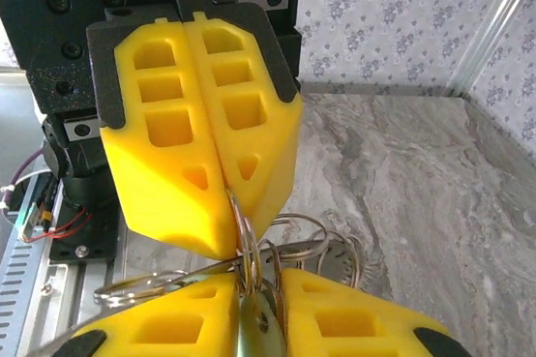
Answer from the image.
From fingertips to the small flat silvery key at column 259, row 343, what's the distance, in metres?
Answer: about 0.013 m
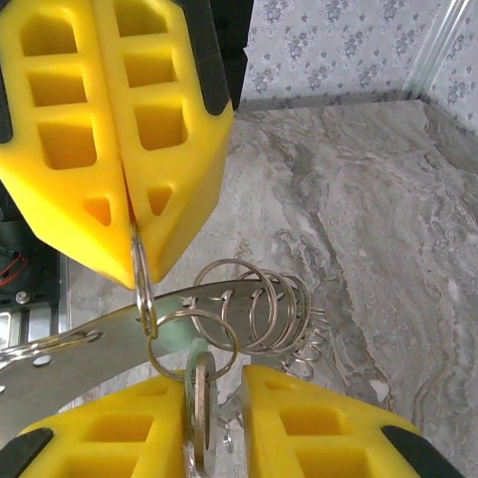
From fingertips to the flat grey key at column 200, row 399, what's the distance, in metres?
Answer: about 0.019 m
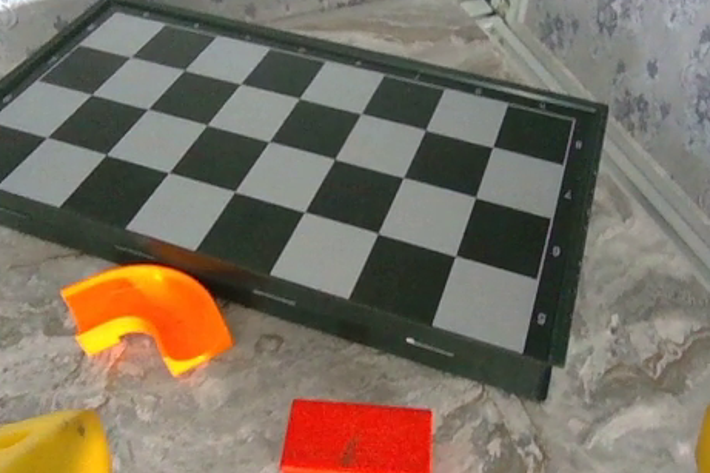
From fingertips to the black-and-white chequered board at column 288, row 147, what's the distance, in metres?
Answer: about 0.259 m
